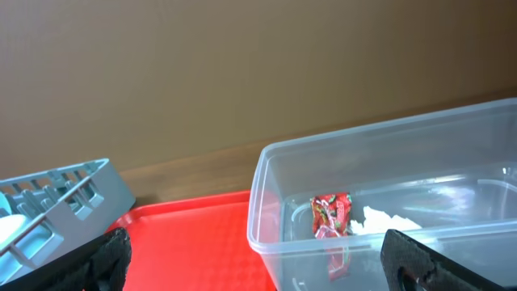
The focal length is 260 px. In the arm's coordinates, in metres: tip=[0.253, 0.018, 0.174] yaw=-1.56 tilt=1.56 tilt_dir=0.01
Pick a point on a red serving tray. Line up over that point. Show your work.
Red serving tray: at (194, 242)
Where the gripper would land: below the picture
Error right in the picture: about -0.142 m
Error up in the picture: about 0.213 m
Picture right, in the arm's axes = (cos(yaw), sin(yaw)) = (cos(-1.56), sin(-1.56)) = (0.011, -1.000)
Picture up, in the arm's axes = (-sin(yaw), cos(yaw)) = (1.000, 0.011)
Move = error right * picture right + error up * picture up = -0.142 * (0.011, -1.000) + 0.213 * (1.000, 0.011) = (0.211, 0.144) m
Goal = tip + move = (0.253, 0.018) + (0.211, 0.144) = (0.464, 0.162) m
Length of the move = sqrt(0.211^2 + 0.144^2) = 0.255 m
Lined up to begin with (within 0.02 m)? 0.255 >= 0.02, so no
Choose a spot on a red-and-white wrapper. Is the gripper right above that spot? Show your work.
Red-and-white wrapper: at (330, 217)
Where the gripper would land: below the picture
Error right in the picture: about 0.053 m
Error up in the picture: about 0.192 m
Picture right, in the arm's axes = (cos(yaw), sin(yaw)) = (cos(-1.56), sin(-1.56)) = (0.011, -1.000)
Picture up, in the arm's axes = (-sin(yaw), cos(yaw)) = (1.000, 0.011)
Move = error right * picture right + error up * picture up = 0.053 * (0.011, -1.000) + 0.192 * (1.000, 0.011) = (0.193, -0.051) m
Goal = tip + move = (0.253, 0.018) + (0.193, -0.051) = (0.446, -0.033) m
Length of the move = sqrt(0.193^2 + (-0.051)^2) = 0.200 m
Lined up (within 0.02 m)? 0.200 >= 0.02, so no
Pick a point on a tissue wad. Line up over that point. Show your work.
Tissue wad: at (388, 220)
Where the gripper would land: below the picture
Error right in the picture: about 0.109 m
Error up in the picture: about 0.154 m
Picture right, in the arm's axes = (cos(yaw), sin(yaw)) = (cos(-1.56), sin(-1.56)) = (0.011, -1.000)
Picture up, in the arm's axes = (-sin(yaw), cos(yaw)) = (1.000, 0.011)
Move = error right * picture right + error up * picture up = 0.109 * (0.011, -1.000) + 0.154 * (1.000, 0.011) = (0.155, -0.107) m
Goal = tip + move = (0.253, 0.018) + (0.155, -0.107) = (0.408, -0.089) m
Length of the move = sqrt(0.155^2 + (-0.107)^2) = 0.188 m
Lined up to begin with (within 0.02 m)? 0.188 >= 0.02, so no
